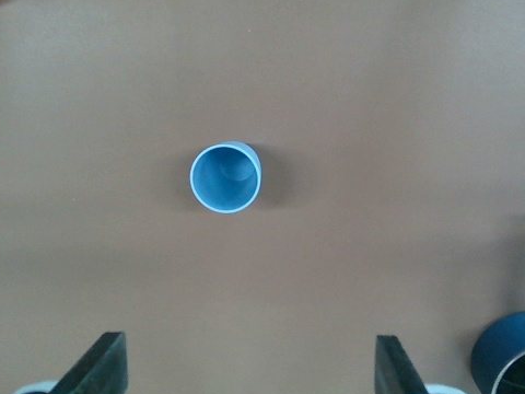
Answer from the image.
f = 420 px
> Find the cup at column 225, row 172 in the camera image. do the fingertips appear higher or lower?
lower
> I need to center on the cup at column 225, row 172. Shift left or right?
left
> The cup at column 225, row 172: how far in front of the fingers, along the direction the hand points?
16.7 in
